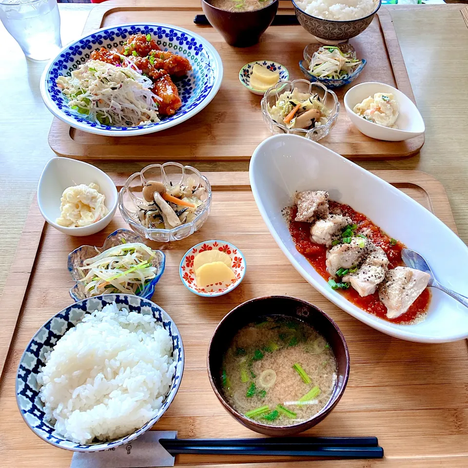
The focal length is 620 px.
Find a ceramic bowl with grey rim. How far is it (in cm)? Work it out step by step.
Position in the image: (48, 343)
Edge pixels: (21, 412), (163, 310)
Apparent span = √((163 - 21)² + (412 - 310)²) = 175 px
Actual span ≈ 13.3 cm
Depth = focal length × actual span / apparent span = 620 × 13.3 / 175 = 47.1 cm
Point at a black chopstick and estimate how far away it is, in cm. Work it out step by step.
Position in the image: (276, 447)
Edge pixels: (161, 445), (381, 449)
Apparent span = √((381 - 161)² + (449 - 445)²) = 220 px
Actual span ≈ 16.6 cm
Depth = focal length × actual span / apparent span = 620 × 16.6 / 220 = 46.8 cm
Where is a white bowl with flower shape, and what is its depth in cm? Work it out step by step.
Position in the image: (116, 37)
Edge pixels: (40, 84), (221, 65)
Apparent span = √((221 - 40)² + (84 - 65)²) = 182 px
Actual span ≈ 21.9 cm
Depth = focal length × actual span / apparent span = 620 × 21.9 / 182 = 74.6 cm
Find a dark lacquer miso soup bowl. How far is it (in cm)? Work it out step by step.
Position in the image: (278, 364)
Edge pixels: (216, 329), (339, 399)
Apparent span = √((339 - 216)² + (399 - 329)²) = 142 px
Actual span ≈ 11.0 cm
Depth = focal length × actual span / apparent span = 620 × 11.0 / 142 = 48.0 cm
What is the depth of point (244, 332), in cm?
50.3
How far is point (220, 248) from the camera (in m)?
0.576
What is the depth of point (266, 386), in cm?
47.9
